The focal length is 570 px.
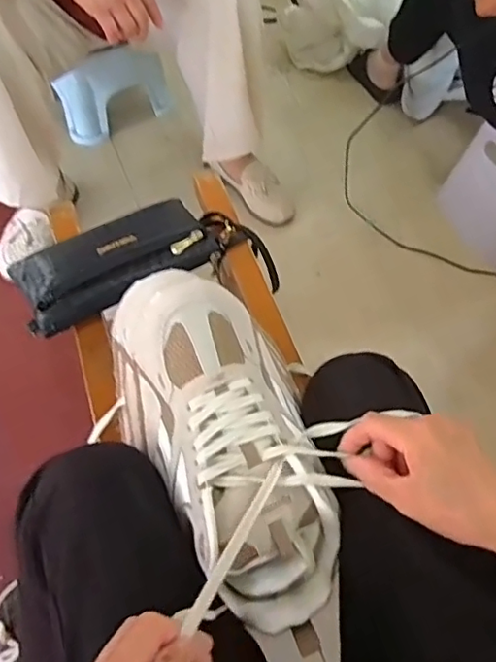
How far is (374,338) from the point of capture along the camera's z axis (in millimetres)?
997

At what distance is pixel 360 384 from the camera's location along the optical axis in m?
0.506

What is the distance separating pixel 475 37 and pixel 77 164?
0.844m

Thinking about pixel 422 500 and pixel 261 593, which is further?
pixel 261 593

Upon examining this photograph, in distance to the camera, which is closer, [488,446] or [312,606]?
[312,606]

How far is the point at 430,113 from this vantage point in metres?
1.281

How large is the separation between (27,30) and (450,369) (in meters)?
0.855

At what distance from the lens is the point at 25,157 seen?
0.854 metres

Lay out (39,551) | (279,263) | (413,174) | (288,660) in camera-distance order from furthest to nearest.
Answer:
(413,174), (279,263), (288,660), (39,551)

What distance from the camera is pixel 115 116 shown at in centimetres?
124.1

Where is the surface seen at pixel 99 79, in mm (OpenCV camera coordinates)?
(-308, -526, 1136)

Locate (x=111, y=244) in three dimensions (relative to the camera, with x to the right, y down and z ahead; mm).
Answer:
(-151, -100, 633)

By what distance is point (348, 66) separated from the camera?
4.529 feet

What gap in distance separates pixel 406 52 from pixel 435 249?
1.595 ft

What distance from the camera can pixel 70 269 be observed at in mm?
616

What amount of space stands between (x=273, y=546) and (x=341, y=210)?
2.669 feet

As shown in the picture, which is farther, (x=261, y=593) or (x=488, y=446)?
(x=488, y=446)

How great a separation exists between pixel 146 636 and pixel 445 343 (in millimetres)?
778

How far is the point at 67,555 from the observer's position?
428mm

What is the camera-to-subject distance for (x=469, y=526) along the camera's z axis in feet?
1.248

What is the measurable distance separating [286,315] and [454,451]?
2.100 ft

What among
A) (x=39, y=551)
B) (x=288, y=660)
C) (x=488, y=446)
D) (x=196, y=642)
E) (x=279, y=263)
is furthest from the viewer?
(x=279, y=263)

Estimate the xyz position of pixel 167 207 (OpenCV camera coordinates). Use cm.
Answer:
(-9.8, -15.5, 68.7)
